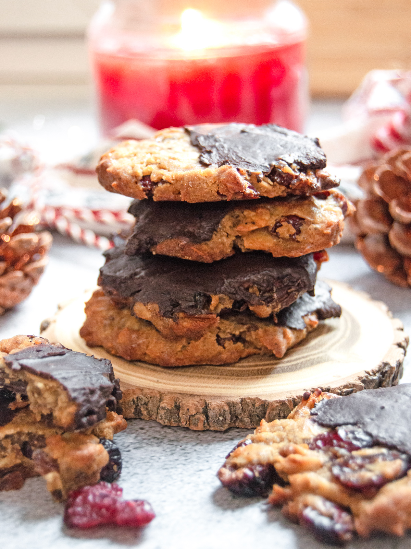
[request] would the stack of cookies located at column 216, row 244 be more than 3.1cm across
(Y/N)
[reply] Y
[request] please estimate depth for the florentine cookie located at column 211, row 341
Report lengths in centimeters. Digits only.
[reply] 28.6
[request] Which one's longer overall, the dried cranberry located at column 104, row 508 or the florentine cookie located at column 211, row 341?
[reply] florentine cookie
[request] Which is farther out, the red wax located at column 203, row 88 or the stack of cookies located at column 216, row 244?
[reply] red wax
